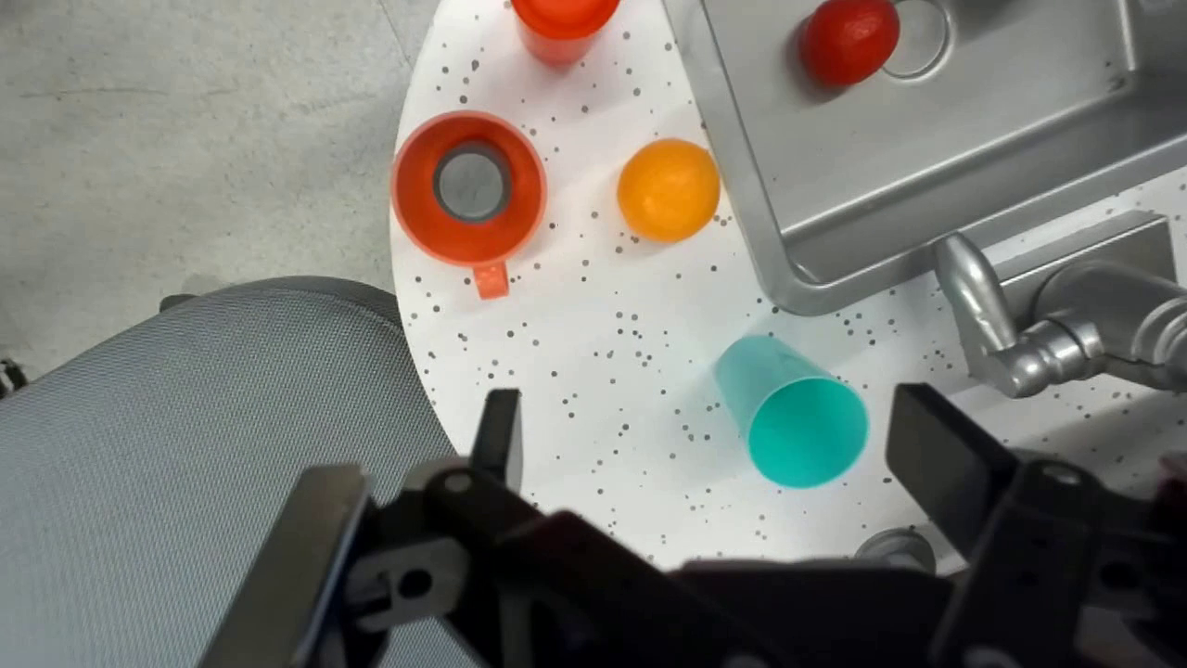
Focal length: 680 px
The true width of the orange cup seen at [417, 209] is 5.7 cm.
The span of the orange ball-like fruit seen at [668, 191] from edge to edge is 4.1 cm.
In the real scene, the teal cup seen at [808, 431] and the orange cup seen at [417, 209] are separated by 17.9 cm, point to point.
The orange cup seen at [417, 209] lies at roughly 26.2 cm from the camera.
